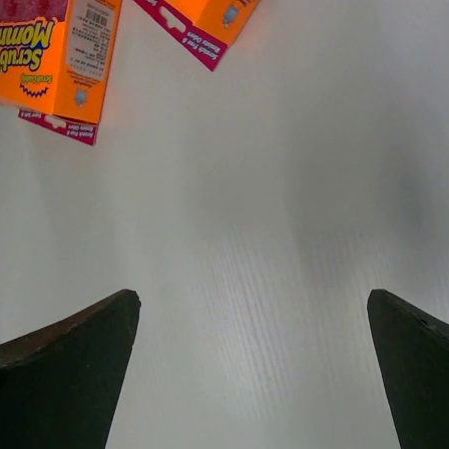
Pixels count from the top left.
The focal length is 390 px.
<question>gripper has to go left to reach the orange pack at (42, 59)? Yes or no?</question>
<answer>Yes</answer>
<question>Question for the scene: gripper goes 320 mm ahead in its facing direction — is the orange pack at (42, 59) still beyond it? Yes or no?</question>
<answer>No</answer>
